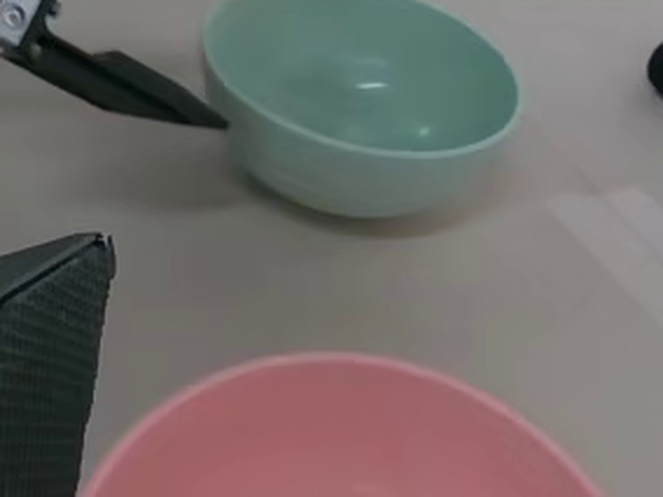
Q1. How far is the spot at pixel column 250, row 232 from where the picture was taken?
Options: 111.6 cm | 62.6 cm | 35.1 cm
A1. 35.1 cm

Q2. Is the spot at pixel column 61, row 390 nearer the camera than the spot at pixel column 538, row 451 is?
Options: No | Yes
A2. Yes

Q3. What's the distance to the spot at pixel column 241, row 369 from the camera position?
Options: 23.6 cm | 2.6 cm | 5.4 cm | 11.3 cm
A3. 23.6 cm

